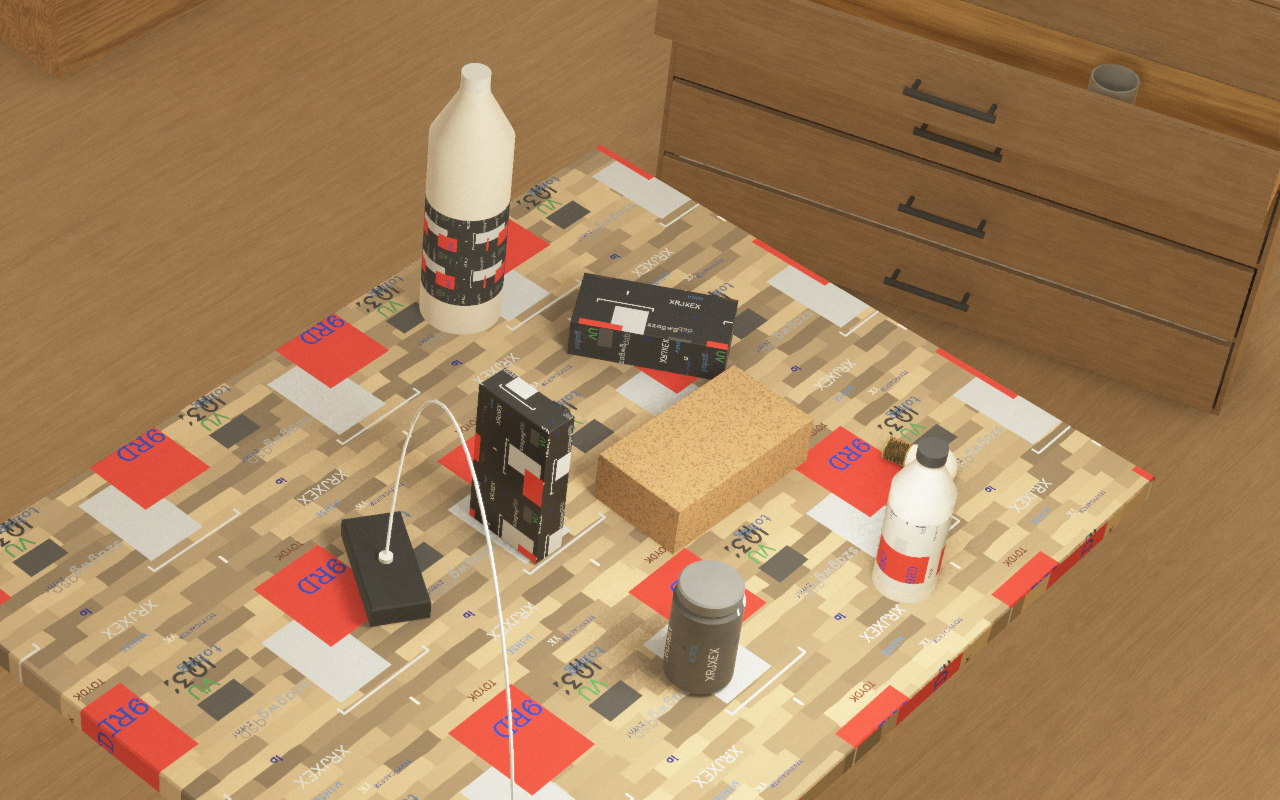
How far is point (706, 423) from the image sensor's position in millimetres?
2897

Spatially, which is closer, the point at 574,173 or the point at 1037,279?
the point at 574,173

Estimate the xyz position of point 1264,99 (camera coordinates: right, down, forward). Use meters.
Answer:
(0.842, -0.405, 3.880)

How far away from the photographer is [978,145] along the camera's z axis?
401.9cm

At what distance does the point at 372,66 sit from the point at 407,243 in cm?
44.4

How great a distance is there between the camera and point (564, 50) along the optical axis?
4665mm

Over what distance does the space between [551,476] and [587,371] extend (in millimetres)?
305

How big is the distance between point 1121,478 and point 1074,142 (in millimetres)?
942

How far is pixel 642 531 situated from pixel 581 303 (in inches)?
11.83

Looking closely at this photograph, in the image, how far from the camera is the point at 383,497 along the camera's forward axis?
2862 mm

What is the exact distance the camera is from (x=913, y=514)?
2743mm

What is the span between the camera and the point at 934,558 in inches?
109.78

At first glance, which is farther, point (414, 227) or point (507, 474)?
point (414, 227)

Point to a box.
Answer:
[652,326]

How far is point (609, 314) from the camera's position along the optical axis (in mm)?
3029

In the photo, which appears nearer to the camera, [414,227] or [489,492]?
[489,492]

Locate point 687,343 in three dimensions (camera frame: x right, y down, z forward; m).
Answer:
(0.050, -0.059, 3.009)

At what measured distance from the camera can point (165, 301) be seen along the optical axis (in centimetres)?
412.0
